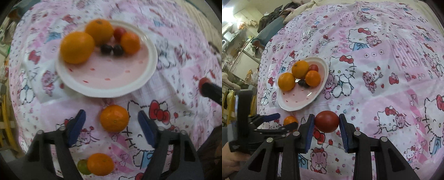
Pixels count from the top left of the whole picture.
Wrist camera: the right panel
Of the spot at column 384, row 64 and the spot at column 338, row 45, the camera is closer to the spot at column 384, row 64.
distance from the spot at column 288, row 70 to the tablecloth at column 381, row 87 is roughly 32.0 cm
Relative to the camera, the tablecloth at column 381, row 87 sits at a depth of 19.1 cm.
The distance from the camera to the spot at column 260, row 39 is 36.6 cm.
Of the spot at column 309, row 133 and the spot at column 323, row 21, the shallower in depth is the spot at column 309, row 133.
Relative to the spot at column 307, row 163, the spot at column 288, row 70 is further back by 16.3 cm.
